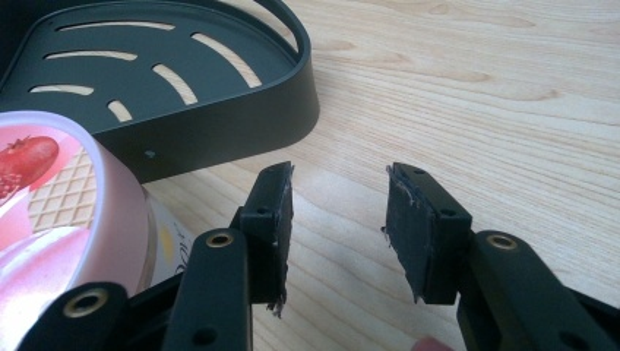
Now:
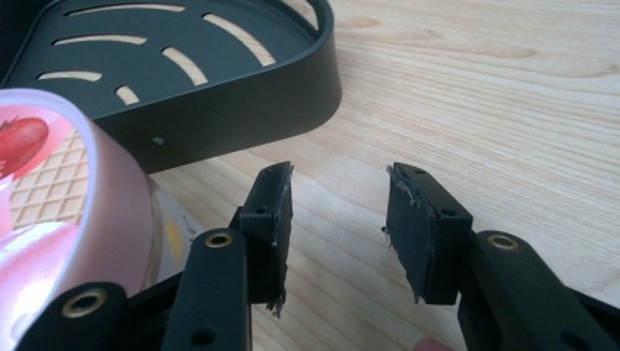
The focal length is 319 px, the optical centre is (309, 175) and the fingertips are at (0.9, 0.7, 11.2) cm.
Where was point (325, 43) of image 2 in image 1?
[305, 65]
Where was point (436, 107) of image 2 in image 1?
[402, 125]
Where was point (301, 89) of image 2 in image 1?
[283, 108]
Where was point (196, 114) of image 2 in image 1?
[186, 130]
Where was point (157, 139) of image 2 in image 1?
[149, 153]
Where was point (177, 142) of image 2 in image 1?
[167, 155]
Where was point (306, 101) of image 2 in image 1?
[287, 119]
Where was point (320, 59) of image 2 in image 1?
[301, 80]
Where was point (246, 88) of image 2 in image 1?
[235, 107]
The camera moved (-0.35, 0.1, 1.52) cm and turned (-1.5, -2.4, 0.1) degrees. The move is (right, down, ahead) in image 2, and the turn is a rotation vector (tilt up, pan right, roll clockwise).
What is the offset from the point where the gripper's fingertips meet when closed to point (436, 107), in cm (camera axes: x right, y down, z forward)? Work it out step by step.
Same point in image 1: (402, 125)
Lens distortion: small
Corrected for the turn = (402, 125) rotated by (1.5, 2.4, -0.1) degrees = (417, 116)
Parallax in x = 417 - 436 = -19 px
Pixels from centre = 417 - 309 = 108 px
Depth = (focal length * move right - pixels from centre * move ahead) / parallax = (319 * (-0.35) - 108 * 1.52) / (-19) = (-111.65 - 164.16) / (-19) = -275.81 / (-19) = 14.5 cm
Right of the camera = (x - centre x) * depth / focal length = (436 - 309) * 14.5 / 319 = 5.8 cm
Down from the camera = (y - centre y) * depth / focal length = (107 - 175) * 14.5 / 319 = -3.1 cm
Offset = (right, down, depth) - fingertips = (5.8, -3.1, 14.5) - (0.9, 0.7, 11.2) = (4.9, -3.8, 3.3) cm
If I closed now, would that point be between the fingertips? no
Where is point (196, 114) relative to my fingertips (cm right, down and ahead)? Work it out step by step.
Same point in image 1: (186, 130)
Lens distortion: small
Corrected for the turn = (186, 130) rotated by (1.5, 2.4, -0.1) degrees = (201, 122)
Parallax in y = 122 - 114 = 8 px, too small to triangulate
Depth ≈ 13.2 cm
Right of the camera = (x - centre x) * depth / focal length = (196 - 309) * 13.2 / 319 = -4.7 cm
Down from the camera = (y - centre y) * depth / focal length = (114 - 175) * 13.2 / 319 = -2.5 cm
Offset = (right, down, depth) - fingertips = (-4.7, -2.5, 13.2) - (0.9, 0.7, 11.2) = (-5.6, -3.2, 2.0) cm
If I closed now, would that point be between the fingertips? no
